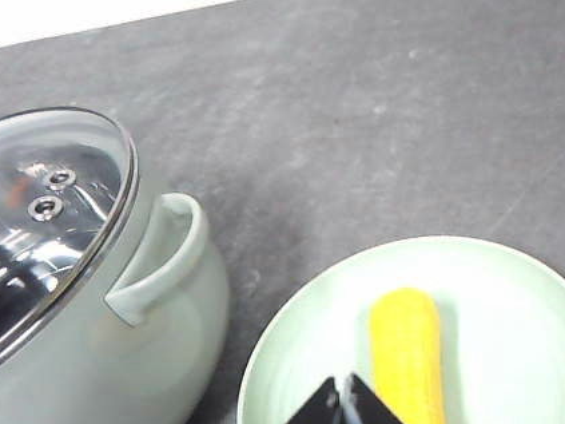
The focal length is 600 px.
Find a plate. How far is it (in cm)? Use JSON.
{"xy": [526, 360], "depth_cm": 33.0}
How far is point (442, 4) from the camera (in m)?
0.621
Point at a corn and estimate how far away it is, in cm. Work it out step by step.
Pixel: (405, 317)
Endpoints: (374, 379), (440, 373)
Apparent span = sqrt((440 - 374)^2 + (379 - 373)^2) = 66 px
Actual span ≈ 3.4 cm
Distance = focal length * actual span / apparent span = 600 * 3.4 / 66 = 30.9 cm
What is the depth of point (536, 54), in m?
0.517
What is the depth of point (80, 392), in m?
0.289
